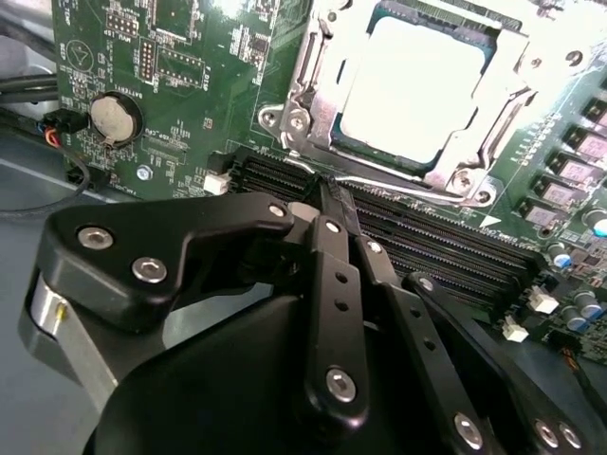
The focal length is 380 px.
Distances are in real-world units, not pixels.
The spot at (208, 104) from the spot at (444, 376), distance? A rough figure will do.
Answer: 0.13 metres.
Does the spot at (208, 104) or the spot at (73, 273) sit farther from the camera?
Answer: The spot at (208, 104).
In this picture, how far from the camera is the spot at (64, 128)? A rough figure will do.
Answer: 0.16 metres.
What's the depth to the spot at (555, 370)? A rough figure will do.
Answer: 0.18 metres.
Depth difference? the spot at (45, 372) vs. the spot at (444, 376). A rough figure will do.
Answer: 0.04 metres.
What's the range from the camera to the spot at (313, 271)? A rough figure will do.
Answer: 0.10 metres.
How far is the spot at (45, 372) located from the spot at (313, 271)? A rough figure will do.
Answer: 0.09 metres.
